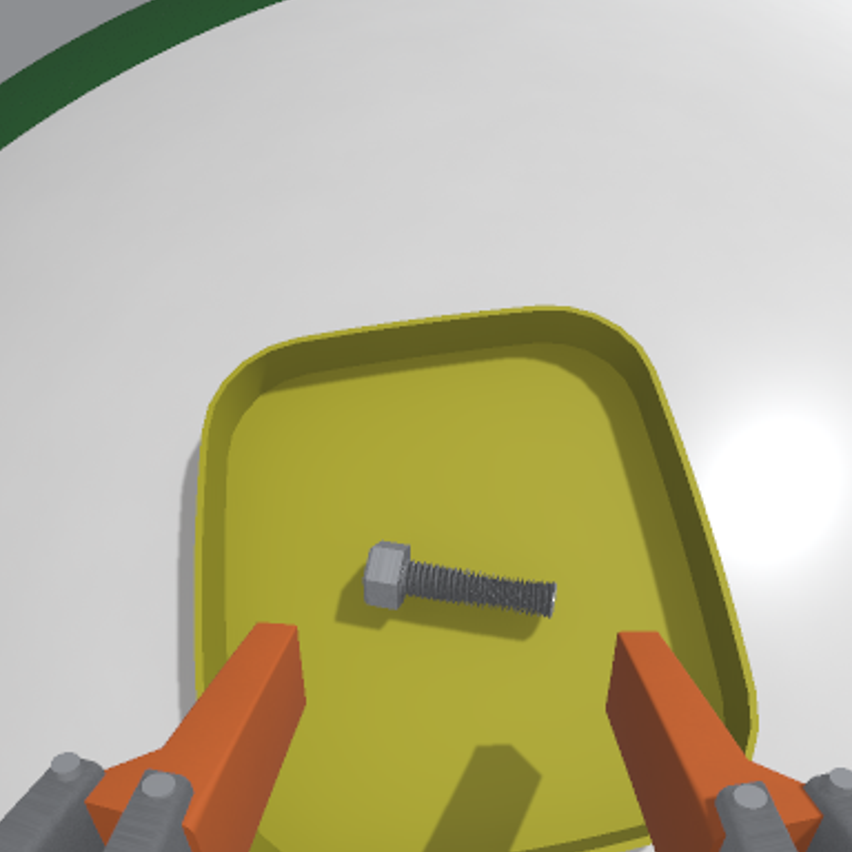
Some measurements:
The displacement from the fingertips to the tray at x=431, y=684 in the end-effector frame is 0.7 cm left, 2.2 cm down and 2.9 cm forward.
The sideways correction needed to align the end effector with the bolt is 0.3 cm left.
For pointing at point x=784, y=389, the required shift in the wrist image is up.
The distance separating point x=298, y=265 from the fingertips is 17.8 cm.
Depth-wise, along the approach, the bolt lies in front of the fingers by 3.6 cm.
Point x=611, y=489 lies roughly 8.2 cm from the fingertips.
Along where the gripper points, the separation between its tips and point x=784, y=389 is 9.3 cm.
